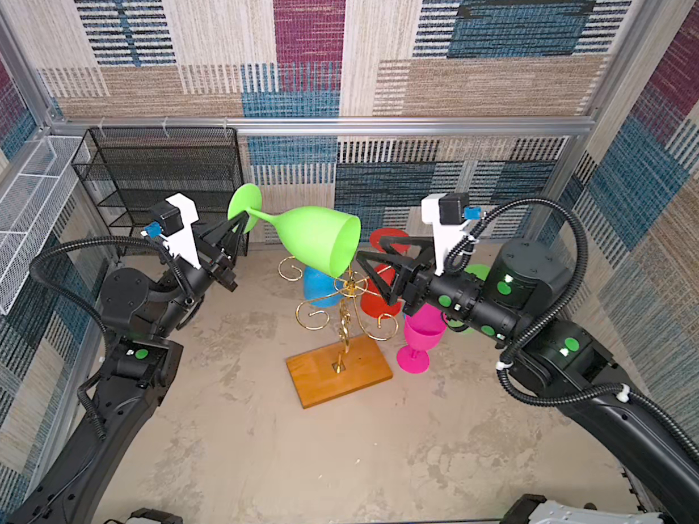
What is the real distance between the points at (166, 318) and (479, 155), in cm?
86.8
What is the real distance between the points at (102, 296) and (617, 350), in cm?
100.6
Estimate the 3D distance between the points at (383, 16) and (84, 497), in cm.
88.5
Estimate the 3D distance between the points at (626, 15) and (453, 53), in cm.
31.8
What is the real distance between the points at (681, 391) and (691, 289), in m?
0.182
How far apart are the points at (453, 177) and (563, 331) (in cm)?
73.6
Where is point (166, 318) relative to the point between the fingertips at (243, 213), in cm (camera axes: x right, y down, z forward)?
-9.3, 14.5, -5.3
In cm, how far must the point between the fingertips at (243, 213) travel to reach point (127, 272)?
18.8
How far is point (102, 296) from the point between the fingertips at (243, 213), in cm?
22.1
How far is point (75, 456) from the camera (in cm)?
44.7
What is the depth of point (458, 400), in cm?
94.0
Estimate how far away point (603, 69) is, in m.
0.890
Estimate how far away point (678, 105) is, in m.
0.750
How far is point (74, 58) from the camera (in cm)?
85.0
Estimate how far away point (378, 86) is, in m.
0.911
